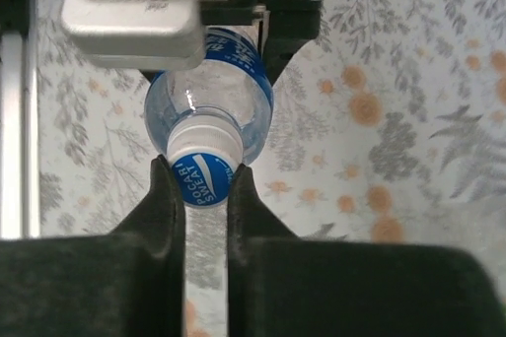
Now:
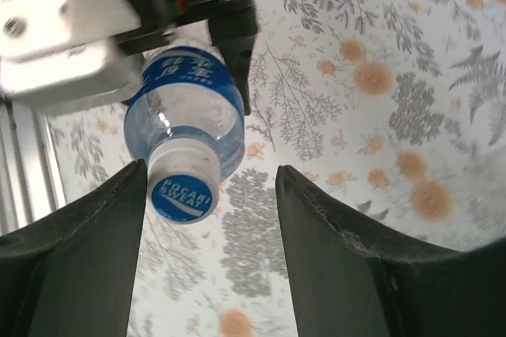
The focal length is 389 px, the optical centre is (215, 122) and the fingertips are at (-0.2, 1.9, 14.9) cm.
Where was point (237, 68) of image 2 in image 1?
[271, 67]
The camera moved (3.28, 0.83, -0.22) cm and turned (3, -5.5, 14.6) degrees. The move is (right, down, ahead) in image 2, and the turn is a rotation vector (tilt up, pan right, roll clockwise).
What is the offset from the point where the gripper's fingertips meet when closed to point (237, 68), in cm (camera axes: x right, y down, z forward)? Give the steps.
Match in image 1: (271, 67)
Lens distortion: small
Without the rotation = (271, 67) rotated by (-3, 5.5, -14.6) degrees = (295, 69)
Disparity in x = 295 - 237 = 58 px
Pixels from centre = 295 - 215 = 80 px
Depth = (focal length * move right - pixels from centre * move ahead) / disparity = (389 * 3.28 - 80 * (-0.22)) / 58 = (1275.92 - (-17.6)) / 58 = 1293.52 / 58 = 22.3 cm
Right of the camera = (x - centre x) * depth / focal length = (237 - 215) * 22.3 / 389 = 1.3 cm
Down from the camera = (y - centre y) * depth / focal length = (68 - 122) * 22.3 / 389 = -3.1 cm
Offset = (right, down, depth) - fingertips = (1.3, -3.1, 22.3) - (-0.2, 1.9, 14.9) = (1.5, -5.0, 7.4) cm
Would closing now pinch that exact spot? no
